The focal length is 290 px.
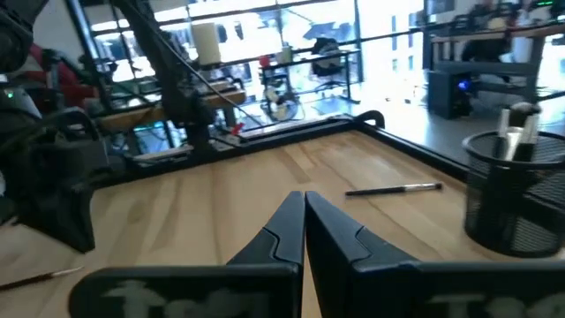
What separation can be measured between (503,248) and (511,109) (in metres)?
0.138

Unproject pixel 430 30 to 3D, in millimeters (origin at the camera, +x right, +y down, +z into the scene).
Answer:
(1916, -1609, 3641)

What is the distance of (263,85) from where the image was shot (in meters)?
3.919

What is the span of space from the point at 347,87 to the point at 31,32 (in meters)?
4.567

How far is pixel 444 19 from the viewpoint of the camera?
3.499 meters

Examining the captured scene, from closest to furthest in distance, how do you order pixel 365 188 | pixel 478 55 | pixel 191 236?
pixel 191 236 < pixel 365 188 < pixel 478 55

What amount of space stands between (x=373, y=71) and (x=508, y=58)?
2093 millimetres

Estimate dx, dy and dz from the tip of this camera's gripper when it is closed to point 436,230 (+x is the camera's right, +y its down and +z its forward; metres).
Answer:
(0.164, 0.064, 0.211)

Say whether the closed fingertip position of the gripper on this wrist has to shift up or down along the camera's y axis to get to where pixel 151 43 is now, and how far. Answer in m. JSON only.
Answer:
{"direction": "up", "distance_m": 0.219}

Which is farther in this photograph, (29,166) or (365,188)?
(365,188)

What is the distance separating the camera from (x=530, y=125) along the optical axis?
273mm

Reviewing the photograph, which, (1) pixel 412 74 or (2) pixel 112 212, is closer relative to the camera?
(2) pixel 112 212

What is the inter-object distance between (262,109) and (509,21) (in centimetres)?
289.2

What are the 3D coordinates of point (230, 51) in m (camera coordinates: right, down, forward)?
(-0.748, -1.579, 4.325)

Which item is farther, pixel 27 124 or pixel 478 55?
pixel 478 55

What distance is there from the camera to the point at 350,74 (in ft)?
15.196

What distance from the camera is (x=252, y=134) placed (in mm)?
717

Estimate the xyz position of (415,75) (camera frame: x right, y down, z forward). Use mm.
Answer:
(2074, -1245, 4398)

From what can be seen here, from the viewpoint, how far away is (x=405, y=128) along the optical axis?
3.007m

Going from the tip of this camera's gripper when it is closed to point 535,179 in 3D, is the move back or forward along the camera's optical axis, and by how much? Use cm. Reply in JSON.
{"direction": "forward", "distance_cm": 13.2}

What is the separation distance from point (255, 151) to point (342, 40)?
4453 mm

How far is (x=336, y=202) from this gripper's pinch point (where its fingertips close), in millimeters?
306

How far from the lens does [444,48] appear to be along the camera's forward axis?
11.335 ft

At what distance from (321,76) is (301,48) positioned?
1.775ft

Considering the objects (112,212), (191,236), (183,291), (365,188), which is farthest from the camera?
(112,212)

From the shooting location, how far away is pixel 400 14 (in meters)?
4.483

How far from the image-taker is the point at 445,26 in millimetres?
3465
